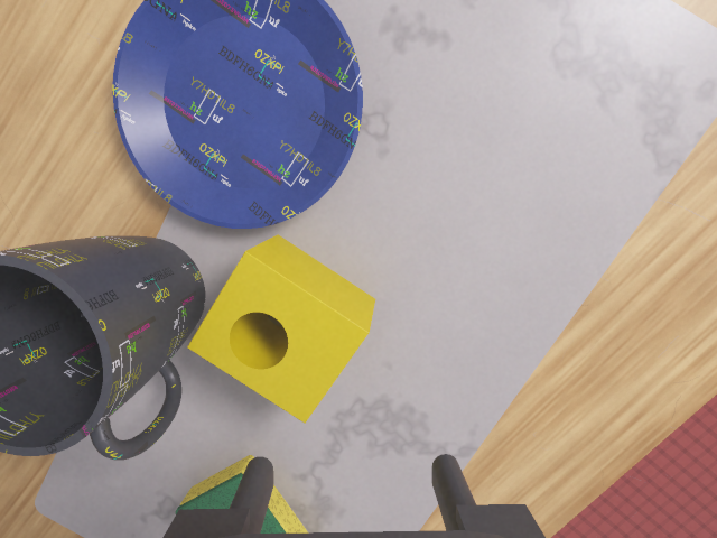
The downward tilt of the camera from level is 77°.
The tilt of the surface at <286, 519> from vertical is 1°.
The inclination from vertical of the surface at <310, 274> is 0°.
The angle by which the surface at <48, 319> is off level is 85°.
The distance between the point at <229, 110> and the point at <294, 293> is 5.3 in.
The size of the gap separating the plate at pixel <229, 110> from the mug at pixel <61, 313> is 1.0 in.
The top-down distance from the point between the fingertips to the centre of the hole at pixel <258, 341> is 2.5 in.
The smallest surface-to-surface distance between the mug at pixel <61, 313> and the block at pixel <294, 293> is 0.4 in.
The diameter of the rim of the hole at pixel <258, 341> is 1.3 in.
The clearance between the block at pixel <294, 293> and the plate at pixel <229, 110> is 0.3 in.
